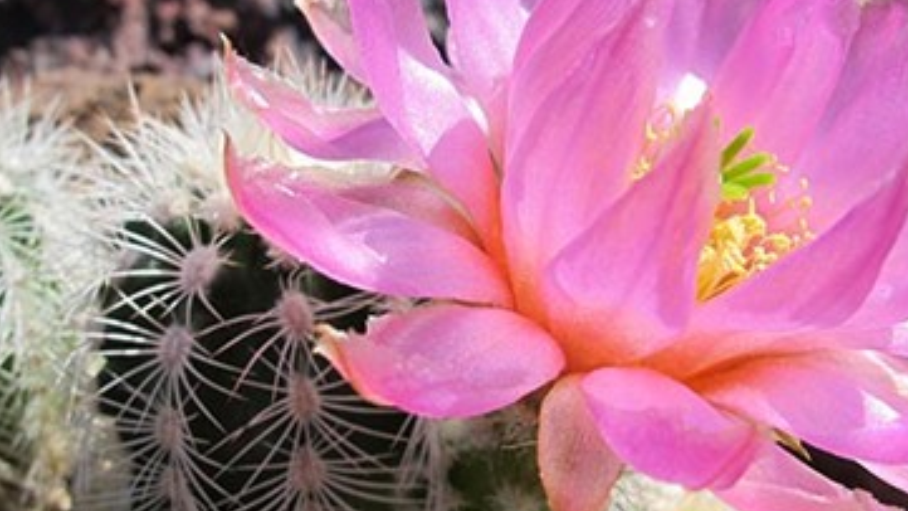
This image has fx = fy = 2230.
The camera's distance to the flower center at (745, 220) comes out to 18.6cm.
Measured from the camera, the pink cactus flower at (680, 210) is 16.4cm away.
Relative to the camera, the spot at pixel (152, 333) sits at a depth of 19.6cm.
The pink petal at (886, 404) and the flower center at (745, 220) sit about 2.1cm from each other.
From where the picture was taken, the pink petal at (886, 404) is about 17.4cm away.
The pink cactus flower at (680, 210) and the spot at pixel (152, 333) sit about 5.4cm from each other.
